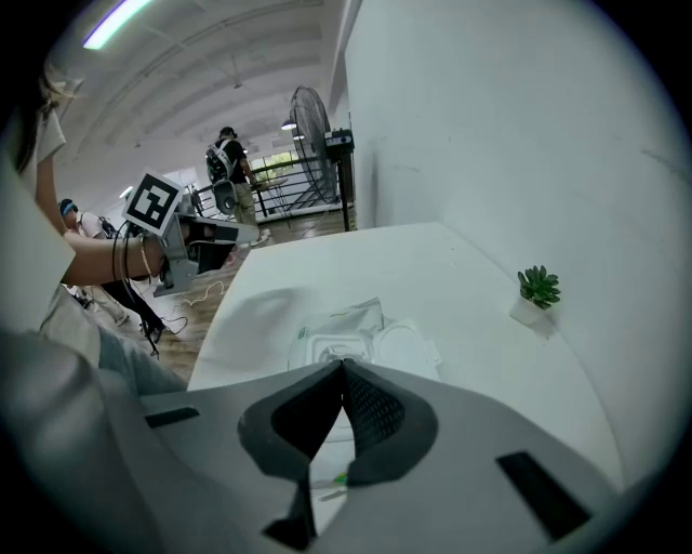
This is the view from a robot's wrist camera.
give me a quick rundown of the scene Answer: A gripper is held over a white table with a white plastic package and a small succulent on it, next to a white wall. Someone on the left has a second device with a black-and-white square marker on it. Behind them are more people, a big fan and a railing on a wood-look floor.
Check the photo: how much farther is the spot at pixel (409, 199) than the spot at pixel (415, 339)? Answer: 503 millimetres
how much further back is the spot at pixel (279, 182) compared to the pack at pixel (336, 329) Answer: 1946 millimetres
Could you estimate how far the spot at pixel (207, 285) is from the camera? Answer: 1557 millimetres
depth check: the spot at pixel (402, 219) vs the spot at pixel (440, 330), which is farther Answer: The spot at pixel (402, 219)
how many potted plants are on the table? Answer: Just one.
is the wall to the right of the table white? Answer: Yes, it's white.
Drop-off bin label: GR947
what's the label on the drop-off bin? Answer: The drop-off bin is labelled GR947.
